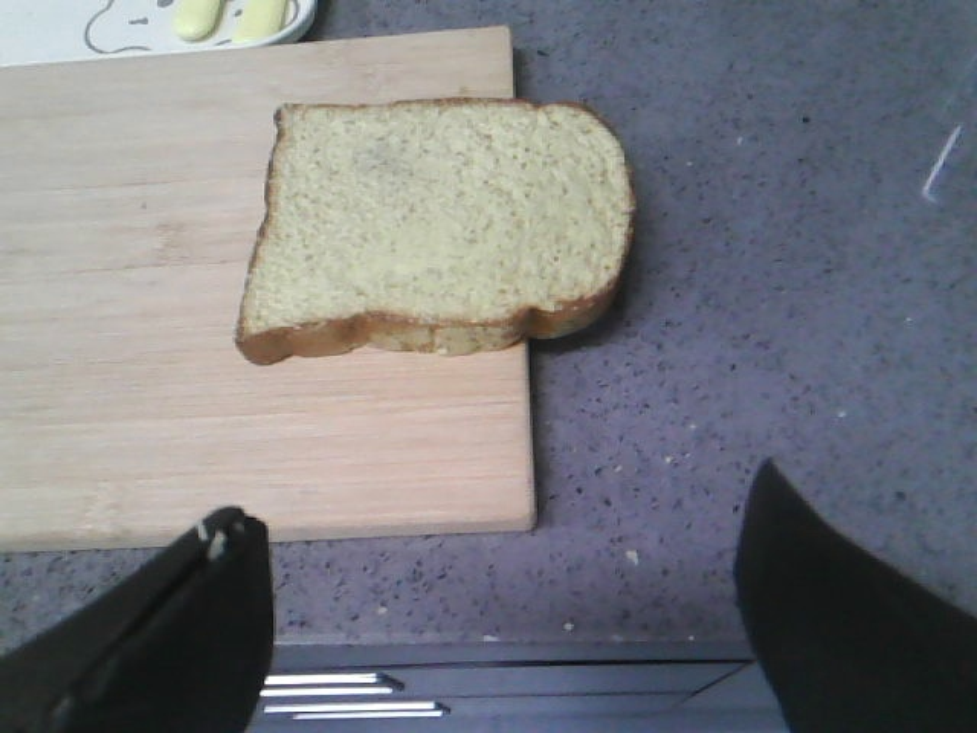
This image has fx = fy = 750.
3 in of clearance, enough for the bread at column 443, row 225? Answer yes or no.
No
